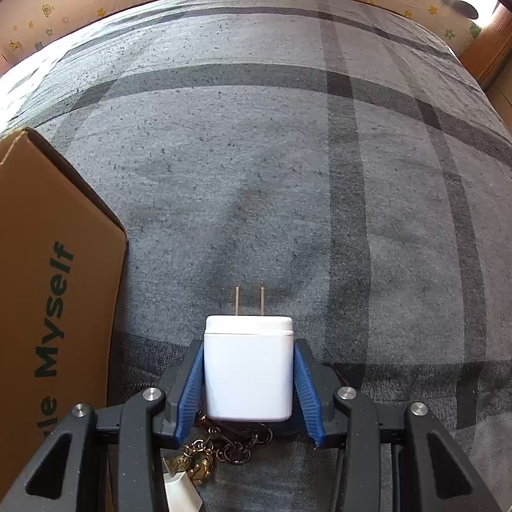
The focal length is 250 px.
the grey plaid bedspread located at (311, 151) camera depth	17 centimetres
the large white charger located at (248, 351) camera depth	11 centimetres
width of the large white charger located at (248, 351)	4 centimetres
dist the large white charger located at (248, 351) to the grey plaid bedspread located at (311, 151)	16 centimetres
